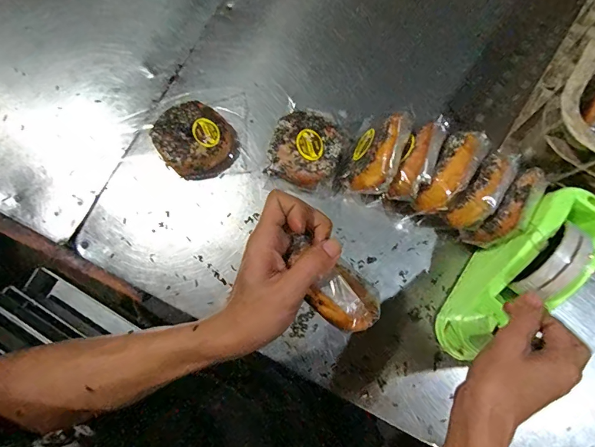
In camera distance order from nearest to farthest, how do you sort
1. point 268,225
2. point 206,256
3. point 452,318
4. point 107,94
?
point 268,225
point 452,318
point 206,256
point 107,94

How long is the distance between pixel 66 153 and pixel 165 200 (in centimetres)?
15.8

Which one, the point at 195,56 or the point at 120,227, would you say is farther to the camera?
the point at 195,56

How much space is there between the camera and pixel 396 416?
1.453 feet

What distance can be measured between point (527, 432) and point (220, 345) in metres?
0.386

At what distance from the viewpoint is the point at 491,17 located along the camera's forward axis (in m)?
0.593

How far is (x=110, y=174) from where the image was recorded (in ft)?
1.696

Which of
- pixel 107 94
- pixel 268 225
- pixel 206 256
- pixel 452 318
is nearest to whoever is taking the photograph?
pixel 268 225

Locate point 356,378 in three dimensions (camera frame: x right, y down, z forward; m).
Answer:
(0.070, 0.184, 0.461)

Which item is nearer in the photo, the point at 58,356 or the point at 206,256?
the point at 58,356

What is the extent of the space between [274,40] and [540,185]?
403mm

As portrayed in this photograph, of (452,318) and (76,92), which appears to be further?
(76,92)

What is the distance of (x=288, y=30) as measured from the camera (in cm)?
57.6

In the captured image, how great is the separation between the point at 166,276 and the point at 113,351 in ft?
0.593

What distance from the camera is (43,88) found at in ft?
1.796

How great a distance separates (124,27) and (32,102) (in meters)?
0.171

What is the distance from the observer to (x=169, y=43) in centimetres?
57.1

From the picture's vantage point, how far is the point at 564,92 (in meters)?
0.368

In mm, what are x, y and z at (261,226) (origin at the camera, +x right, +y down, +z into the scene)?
(-28, 3, 302)

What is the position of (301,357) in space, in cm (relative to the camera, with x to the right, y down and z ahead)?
(0.5, 16.1, 46.5)

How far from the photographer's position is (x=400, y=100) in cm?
61.8

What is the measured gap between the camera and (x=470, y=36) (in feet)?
1.988

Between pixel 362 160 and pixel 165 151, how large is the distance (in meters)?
0.241
